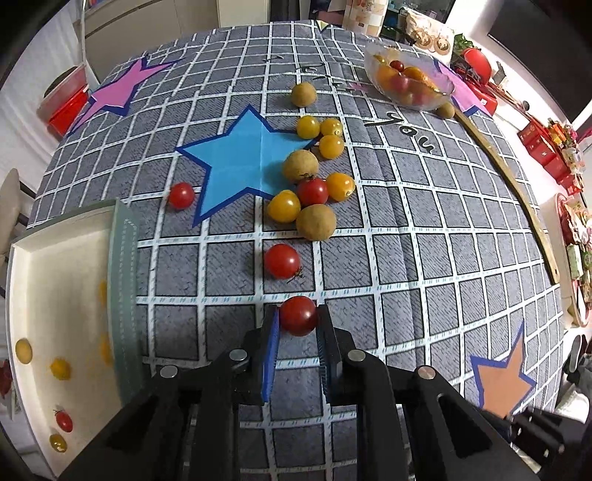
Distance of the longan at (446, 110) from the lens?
21.4 cm.
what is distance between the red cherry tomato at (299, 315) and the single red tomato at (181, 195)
11.7 cm.
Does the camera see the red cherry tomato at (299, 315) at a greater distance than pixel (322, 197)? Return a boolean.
False
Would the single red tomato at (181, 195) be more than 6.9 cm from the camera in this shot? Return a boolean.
True
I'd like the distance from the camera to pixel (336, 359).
7.9 cm.
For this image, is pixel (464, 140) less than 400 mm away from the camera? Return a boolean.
True
